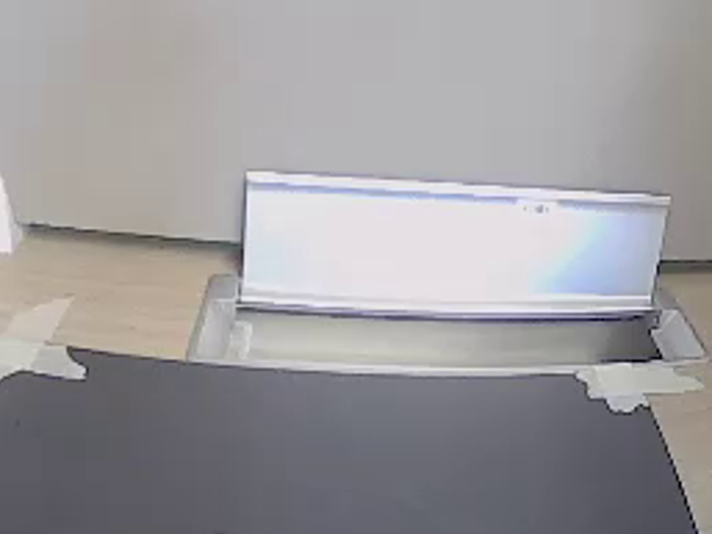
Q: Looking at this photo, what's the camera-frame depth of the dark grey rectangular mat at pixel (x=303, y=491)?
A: 34.8 centimetres
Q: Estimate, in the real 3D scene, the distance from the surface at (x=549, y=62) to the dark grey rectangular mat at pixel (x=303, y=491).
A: 31.2 centimetres
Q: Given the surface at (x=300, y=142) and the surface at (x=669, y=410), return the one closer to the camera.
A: The surface at (x=669, y=410)
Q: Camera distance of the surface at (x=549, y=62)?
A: 48.6 centimetres
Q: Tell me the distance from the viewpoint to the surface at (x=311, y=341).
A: 48.9 centimetres
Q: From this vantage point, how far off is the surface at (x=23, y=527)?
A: 29.4 centimetres
